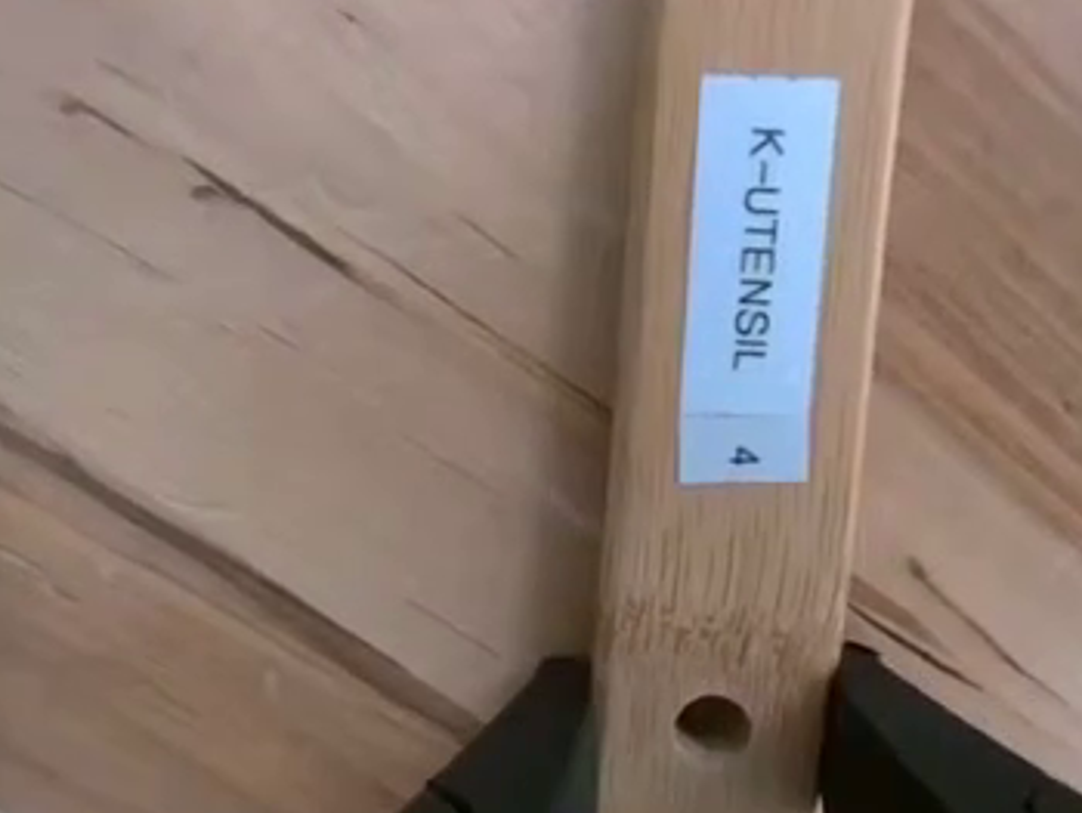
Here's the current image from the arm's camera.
I'd like to know the width of the small white label at pixel (768,119). Report lengths in centimeters. Digits only.
1.2
Can you estimate how long the small white label at pixel (768,119) is? Report lengths in centimeters. Digits only.
3.4
How far off is the small white label at pixel (768,119) from whoever took this picture? Report lengths in centimeters. Digits only.
8.4
